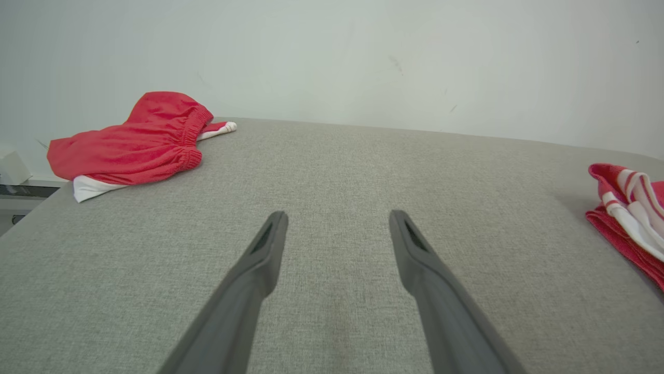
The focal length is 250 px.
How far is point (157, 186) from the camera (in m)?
0.26
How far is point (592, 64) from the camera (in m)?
0.54
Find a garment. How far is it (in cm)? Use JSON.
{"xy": [125, 155], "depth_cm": 25.5}
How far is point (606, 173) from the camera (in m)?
0.24
